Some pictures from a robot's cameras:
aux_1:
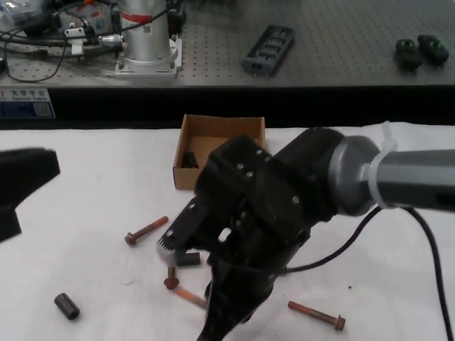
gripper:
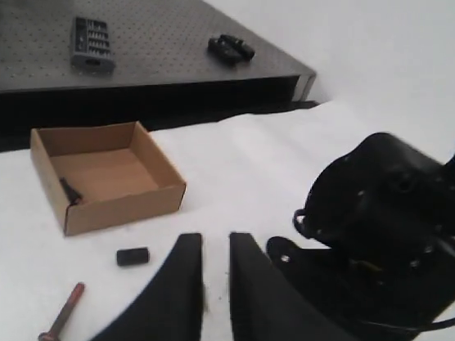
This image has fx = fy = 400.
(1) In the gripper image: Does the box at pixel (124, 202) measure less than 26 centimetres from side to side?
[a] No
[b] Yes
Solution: b
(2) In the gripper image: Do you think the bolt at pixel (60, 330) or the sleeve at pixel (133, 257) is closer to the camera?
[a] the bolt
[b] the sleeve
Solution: a
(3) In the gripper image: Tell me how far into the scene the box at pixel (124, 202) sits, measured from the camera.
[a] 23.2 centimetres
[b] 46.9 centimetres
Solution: b
